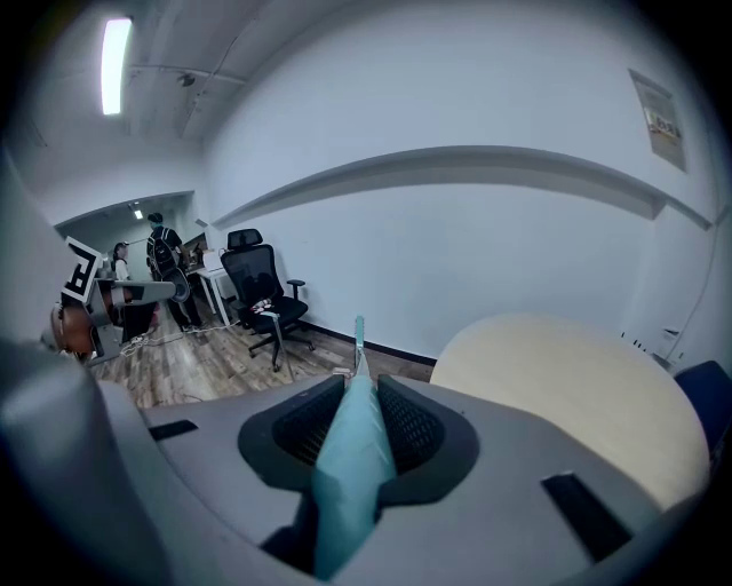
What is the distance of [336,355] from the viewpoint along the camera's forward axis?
1.524 m

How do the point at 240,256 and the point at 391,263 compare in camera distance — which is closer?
the point at 391,263

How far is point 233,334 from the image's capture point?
6.183 ft

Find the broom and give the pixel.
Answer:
(356,458)

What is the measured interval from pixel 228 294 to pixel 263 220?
206.5 centimetres

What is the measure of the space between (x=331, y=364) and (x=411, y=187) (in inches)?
57.96

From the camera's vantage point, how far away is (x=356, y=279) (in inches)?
54.14

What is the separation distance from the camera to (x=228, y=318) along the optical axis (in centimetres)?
215.8

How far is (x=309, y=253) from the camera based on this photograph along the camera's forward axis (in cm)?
154.1

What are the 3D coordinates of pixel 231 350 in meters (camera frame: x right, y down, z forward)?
(-1.491, 0.669, 1.591)

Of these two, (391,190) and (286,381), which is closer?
(391,190)

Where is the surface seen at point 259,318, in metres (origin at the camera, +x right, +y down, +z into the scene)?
(-0.914, 0.239, 1.345)

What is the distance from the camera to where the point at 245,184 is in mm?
1492

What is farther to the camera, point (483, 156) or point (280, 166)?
point (280, 166)

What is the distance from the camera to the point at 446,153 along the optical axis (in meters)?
0.719

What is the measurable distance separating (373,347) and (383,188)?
129.6cm

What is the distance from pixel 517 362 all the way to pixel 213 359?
2383 millimetres

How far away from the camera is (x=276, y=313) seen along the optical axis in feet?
4.690
